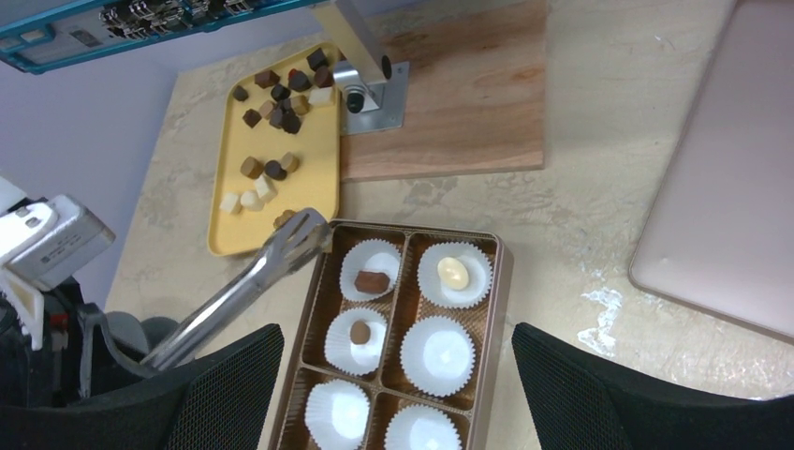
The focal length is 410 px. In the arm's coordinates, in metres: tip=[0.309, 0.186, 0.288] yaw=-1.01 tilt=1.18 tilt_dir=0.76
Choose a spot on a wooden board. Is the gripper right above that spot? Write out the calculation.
Wooden board: at (470, 131)
Going straight down, the gripper lands at: (530, 370)
Error right in the image ≈ -0.030 m
Error up in the image ≈ 0.262 m
Image right, in the arm's axes = (cos(yaw), sin(yaw)) = (cos(-1.01), sin(-1.01)) = (0.532, -0.847)
Image up, in the arm's axes = (-sin(yaw), cos(yaw)) = (0.847, 0.532)
Move = error right × image right + error up × image up = -0.030 × (0.532, -0.847) + 0.262 × (0.847, 0.532) = (0.206, 0.165) m
Goal = tip + move = (0.309, 0.186) + (0.206, 0.165) = (0.515, 0.351) m
Distance to move = √(0.206² + 0.165²) = 0.264 m
Lined up (within 0.02 m)? 0.264 ≥ 0.02, so no
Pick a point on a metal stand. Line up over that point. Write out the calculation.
Metal stand: at (371, 80)
Going straight down, the gripper lands at: (530, 370)
Error right in the image ≈ -0.128 m
Error up in the image ≈ 0.328 m
Image right, in the arm's axes = (cos(yaw), sin(yaw)) = (cos(-1.01), sin(-1.01)) = (0.532, -0.847)
Image up, in the arm's axes = (-sin(yaw), cos(yaw)) = (0.847, 0.532)
Move = error right × image right + error up × image up = -0.128 × (0.532, -0.847) + 0.328 × (0.847, 0.532) = (0.210, 0.283) m
Goal = tip + move = (0.309, 0.186) + (0.210, 0.283) = (0.519, 0.469) m
Distance to move = √(0.210² + 0.283²) = 0.352 m
Lined up to begin with (within 0.02 m)? 0.352 ≥ 0.02, so no
